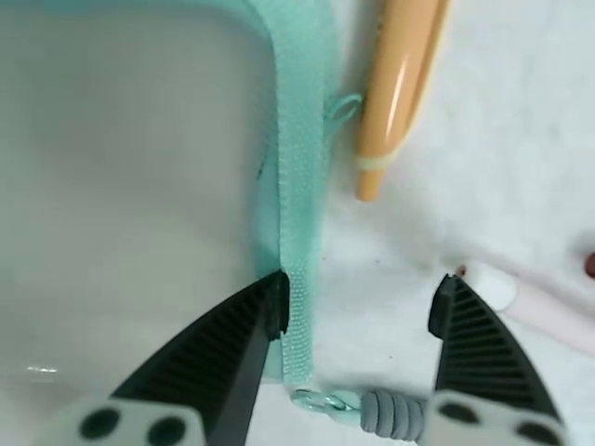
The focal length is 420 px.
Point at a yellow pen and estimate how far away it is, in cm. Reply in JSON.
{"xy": [412, 22], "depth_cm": 7.9}
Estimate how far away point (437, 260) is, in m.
0.122
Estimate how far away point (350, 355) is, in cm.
15.3
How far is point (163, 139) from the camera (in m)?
0.105
